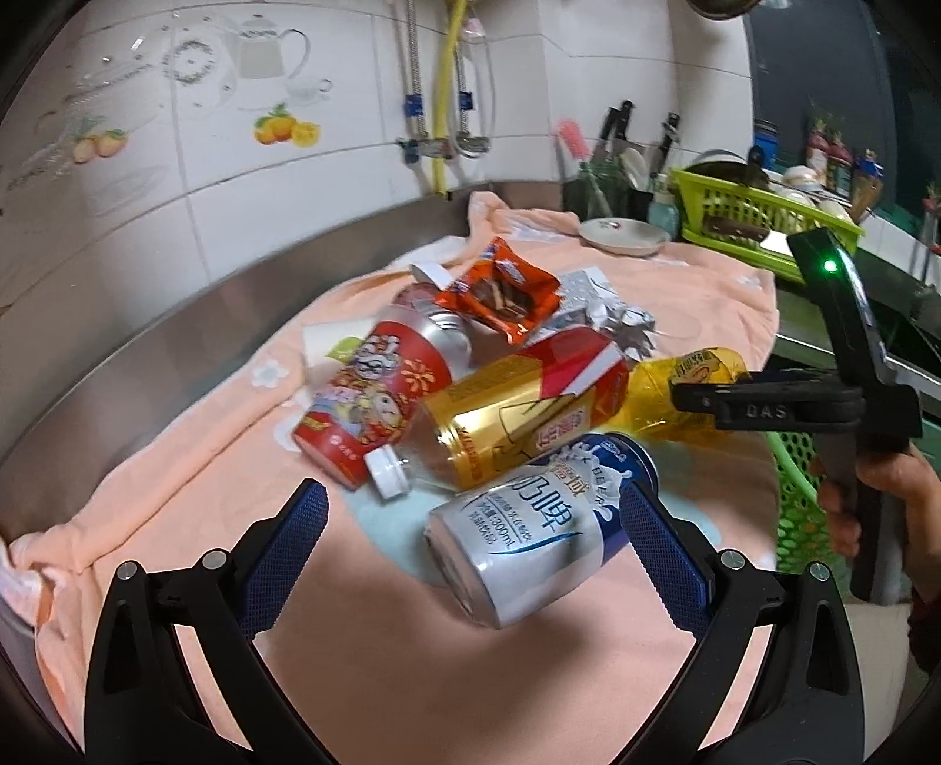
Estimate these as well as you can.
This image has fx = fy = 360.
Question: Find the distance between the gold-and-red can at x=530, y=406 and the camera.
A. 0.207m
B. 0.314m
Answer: A.

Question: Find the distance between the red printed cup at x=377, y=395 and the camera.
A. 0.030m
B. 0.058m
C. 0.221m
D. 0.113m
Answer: C.

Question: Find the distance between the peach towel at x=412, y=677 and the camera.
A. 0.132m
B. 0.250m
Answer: A.

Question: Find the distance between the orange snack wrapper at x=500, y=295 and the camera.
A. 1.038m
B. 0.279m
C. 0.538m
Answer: B.

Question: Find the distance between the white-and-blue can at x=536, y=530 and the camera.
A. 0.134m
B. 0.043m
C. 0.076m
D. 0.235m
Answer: A.

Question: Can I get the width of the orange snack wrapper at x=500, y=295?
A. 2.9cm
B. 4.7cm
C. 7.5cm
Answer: C.

